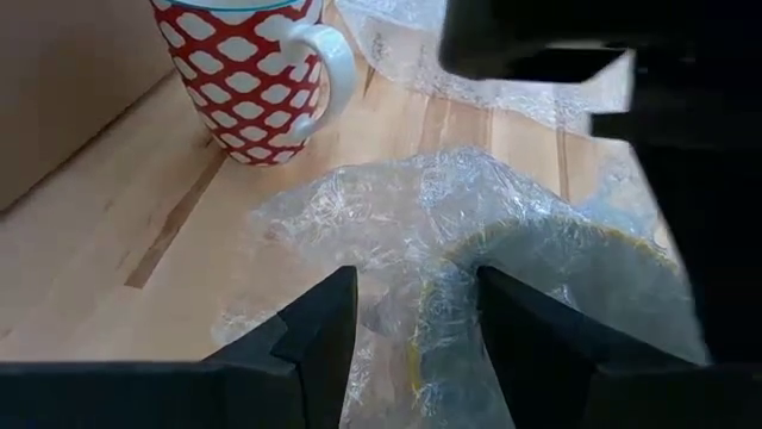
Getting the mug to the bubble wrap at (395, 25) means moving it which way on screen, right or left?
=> right
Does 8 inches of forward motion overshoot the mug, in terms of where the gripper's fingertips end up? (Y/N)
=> Y
